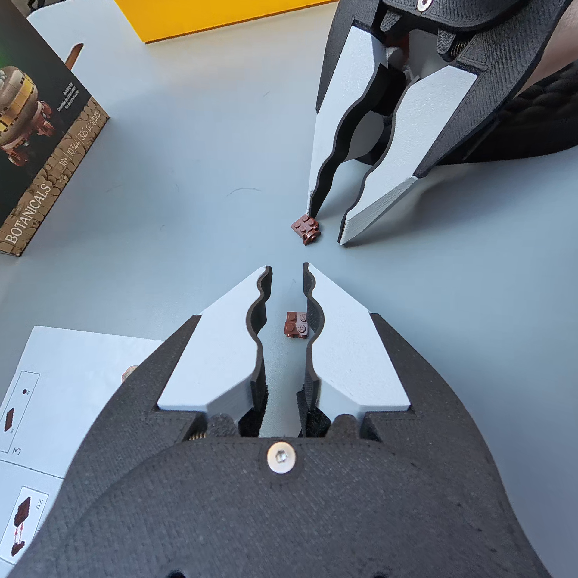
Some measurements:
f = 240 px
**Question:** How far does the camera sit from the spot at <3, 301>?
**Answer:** Roughly 22.5 cm from the viewpoint.

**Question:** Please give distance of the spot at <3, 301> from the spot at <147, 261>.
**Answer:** Roughly 14.8 cm in a straight line.

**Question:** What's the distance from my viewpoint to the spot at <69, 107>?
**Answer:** About 25.1 cm from the camera.

